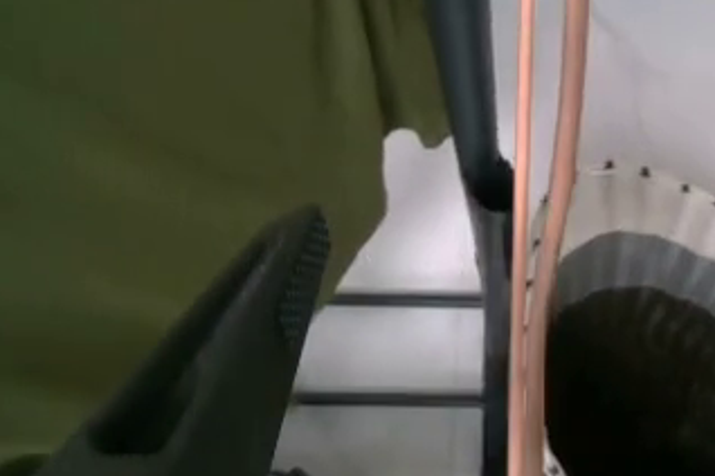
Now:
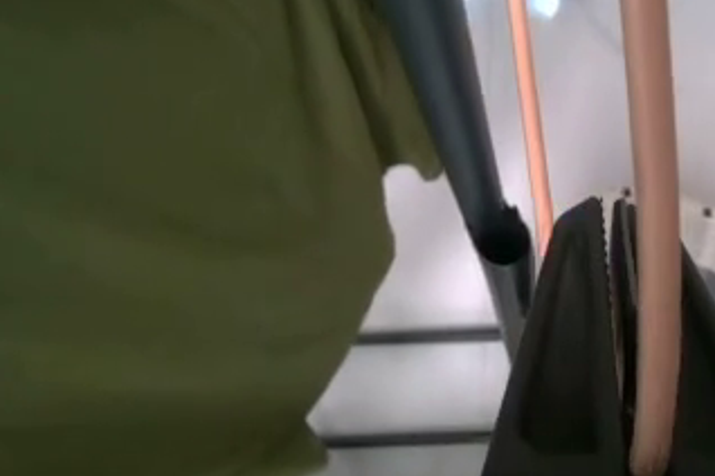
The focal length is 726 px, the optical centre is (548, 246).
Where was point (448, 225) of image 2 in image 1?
[440, 195]
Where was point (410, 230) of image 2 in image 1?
[392, 194]
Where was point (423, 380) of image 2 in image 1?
[398, 342]
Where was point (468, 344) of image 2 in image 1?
[445, 310]
